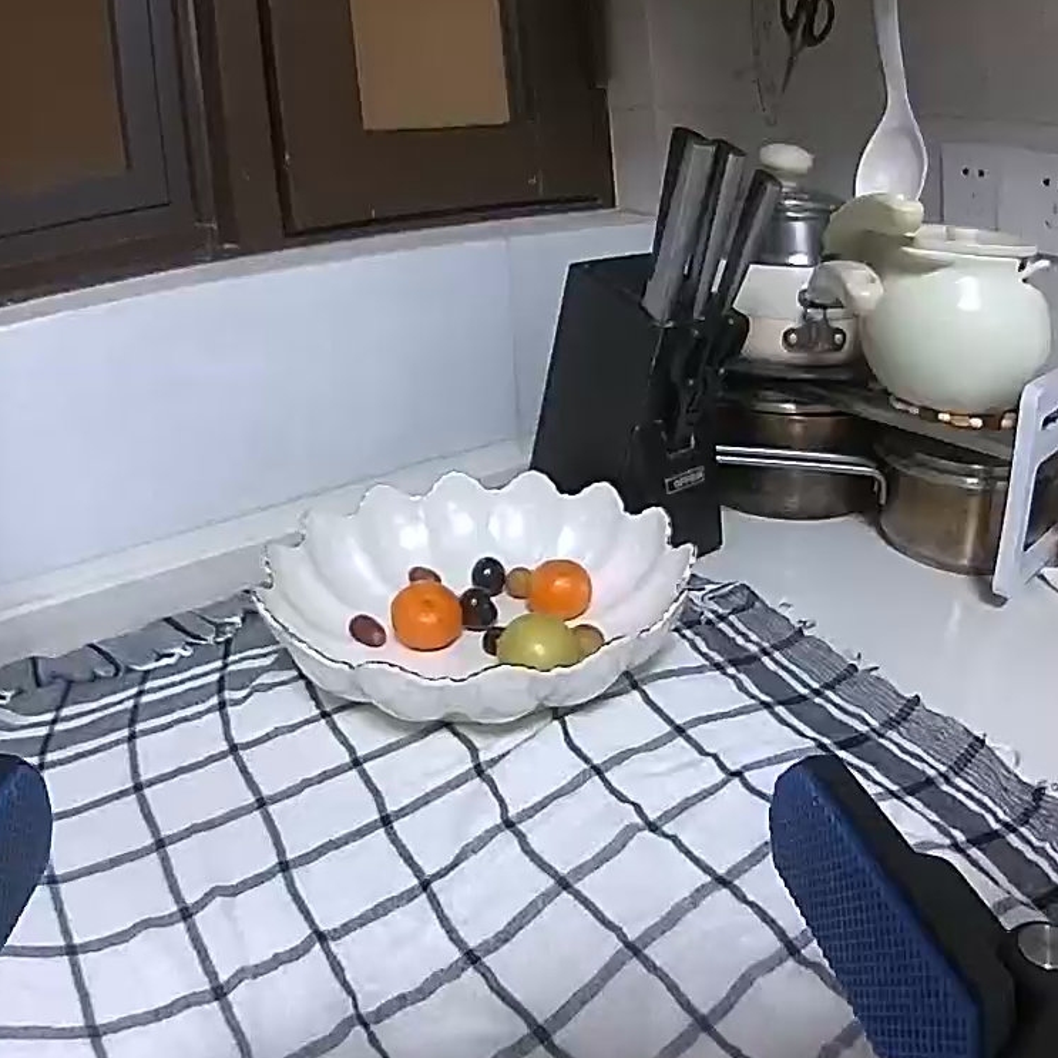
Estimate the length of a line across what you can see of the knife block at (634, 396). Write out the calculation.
Real size ~ 13.4 cm
Edge pixels: (547, 379), (713, 412)
Size in pixels = sqrt((713 - 547)**2 + (412 - 379)**2) = 169 px
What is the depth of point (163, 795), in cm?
46.8
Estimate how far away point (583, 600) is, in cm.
58.6
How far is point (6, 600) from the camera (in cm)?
60.3
